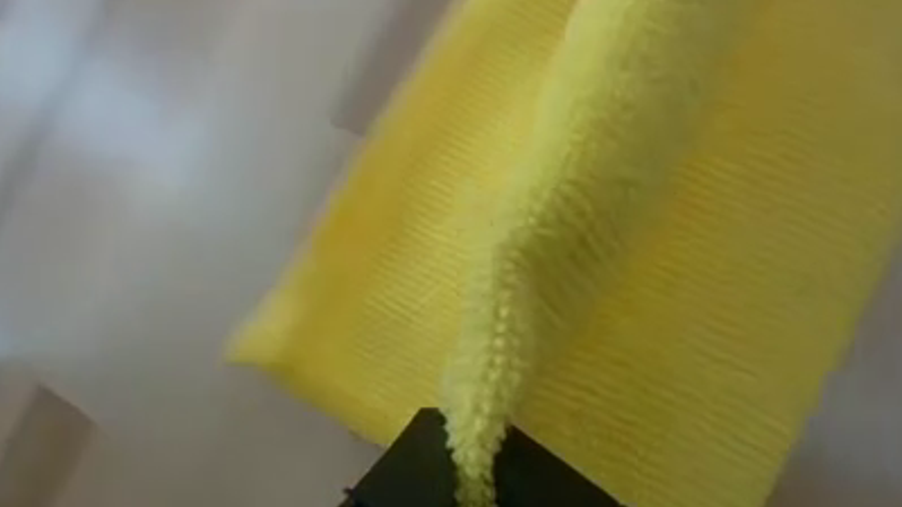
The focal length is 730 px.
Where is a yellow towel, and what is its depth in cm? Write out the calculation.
Pixel: (824, 5)
Edge pixels: (442, 35), (883, 269)
Apparent size = √((883 − 442)² + (269 − 35)²) = 499 px
Actual size ≈ 10.2 cm
Depth = focal length × actual size ÷ apparent size = 730 × 10.2 ÷ 499 = 14.9 cm
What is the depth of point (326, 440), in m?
0.166
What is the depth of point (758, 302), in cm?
13.4
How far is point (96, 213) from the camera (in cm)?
20.5
